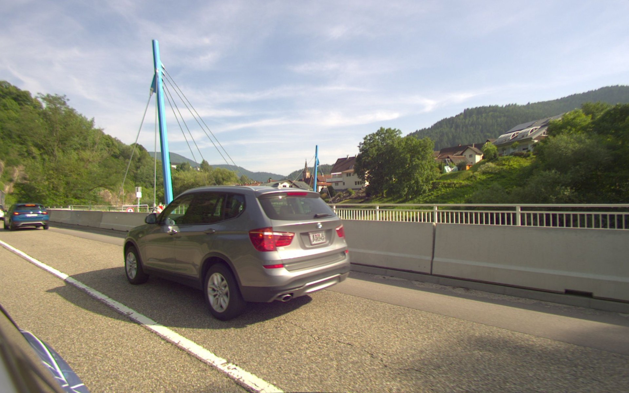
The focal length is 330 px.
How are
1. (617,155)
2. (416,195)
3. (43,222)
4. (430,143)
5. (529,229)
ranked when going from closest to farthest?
(529,229) → (43,222) → (617,155) → (430,143) → (416,195)

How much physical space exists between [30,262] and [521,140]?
8880 cm

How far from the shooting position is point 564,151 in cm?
4075

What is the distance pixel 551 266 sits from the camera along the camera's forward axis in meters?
4.66

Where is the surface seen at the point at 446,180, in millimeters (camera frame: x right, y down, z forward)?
(31762, -3460, 76172)

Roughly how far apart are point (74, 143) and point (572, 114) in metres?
73.3

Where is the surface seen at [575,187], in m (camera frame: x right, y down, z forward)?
(33.64, -0.96, 41.39)

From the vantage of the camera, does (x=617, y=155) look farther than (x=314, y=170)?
No

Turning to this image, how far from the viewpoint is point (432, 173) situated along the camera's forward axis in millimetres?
78040

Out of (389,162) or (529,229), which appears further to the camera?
(389,162)

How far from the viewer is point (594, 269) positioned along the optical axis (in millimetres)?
4368

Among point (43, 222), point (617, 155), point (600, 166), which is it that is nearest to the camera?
point (43, 222)

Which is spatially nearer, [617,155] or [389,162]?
[617,155]

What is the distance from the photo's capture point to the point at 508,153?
79777mm

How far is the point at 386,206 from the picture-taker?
256 ft

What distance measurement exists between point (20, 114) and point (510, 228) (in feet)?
153

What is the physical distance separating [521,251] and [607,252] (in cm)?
96

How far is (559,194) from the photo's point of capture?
1489 inches

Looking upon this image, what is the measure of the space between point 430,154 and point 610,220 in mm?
65159

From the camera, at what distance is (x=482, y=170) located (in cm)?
7114

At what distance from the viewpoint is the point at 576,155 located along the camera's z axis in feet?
126

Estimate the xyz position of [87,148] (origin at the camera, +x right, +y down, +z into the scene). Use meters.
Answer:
(-30.66, -6.32, 45.22)

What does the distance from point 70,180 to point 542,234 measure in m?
44.7
